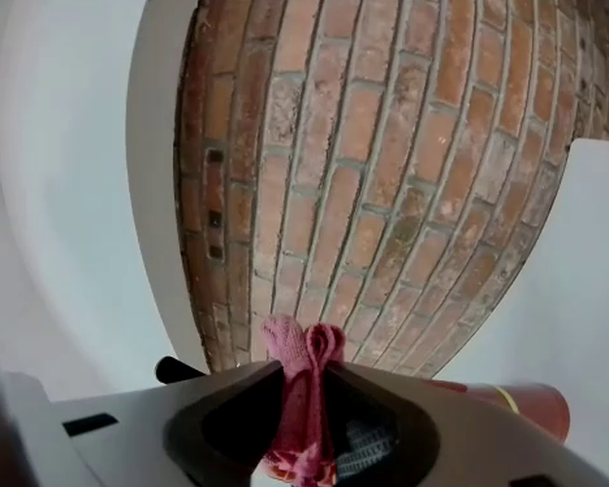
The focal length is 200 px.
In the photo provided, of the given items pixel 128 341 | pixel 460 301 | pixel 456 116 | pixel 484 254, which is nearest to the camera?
pixel 456 116

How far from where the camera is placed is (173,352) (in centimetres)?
38.0

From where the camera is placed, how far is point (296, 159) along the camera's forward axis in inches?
12.25

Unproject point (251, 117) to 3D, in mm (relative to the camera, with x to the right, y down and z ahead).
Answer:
(-86, -209, 297)

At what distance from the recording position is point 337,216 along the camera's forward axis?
0.332 meters

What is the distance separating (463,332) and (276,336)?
1.618 feet

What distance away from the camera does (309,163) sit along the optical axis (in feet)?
1.015

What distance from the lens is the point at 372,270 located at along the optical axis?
35.5 cm

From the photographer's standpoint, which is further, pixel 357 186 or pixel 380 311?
pixel 380 311

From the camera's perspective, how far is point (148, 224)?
0.276 meters

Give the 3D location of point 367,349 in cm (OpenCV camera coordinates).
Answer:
(15.9, 26.3, 43.6)

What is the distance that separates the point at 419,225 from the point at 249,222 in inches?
12.06

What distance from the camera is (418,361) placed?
420 millimetres

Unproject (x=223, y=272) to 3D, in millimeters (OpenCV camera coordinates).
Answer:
(-189, 66, 433)

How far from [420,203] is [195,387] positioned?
35.1cm

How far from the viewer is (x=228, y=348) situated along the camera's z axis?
56.0cm

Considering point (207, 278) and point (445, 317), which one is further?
point (207, 278)

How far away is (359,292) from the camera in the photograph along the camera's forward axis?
14.92 inches

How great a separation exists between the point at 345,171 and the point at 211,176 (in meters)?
0.244

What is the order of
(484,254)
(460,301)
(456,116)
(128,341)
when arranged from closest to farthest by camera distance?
(456,116) → (484,254) → (460,301) → (128,341)

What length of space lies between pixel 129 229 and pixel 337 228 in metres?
0.343

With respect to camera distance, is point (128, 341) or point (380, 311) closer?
point (380, 311)

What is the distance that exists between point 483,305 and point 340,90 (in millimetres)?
491
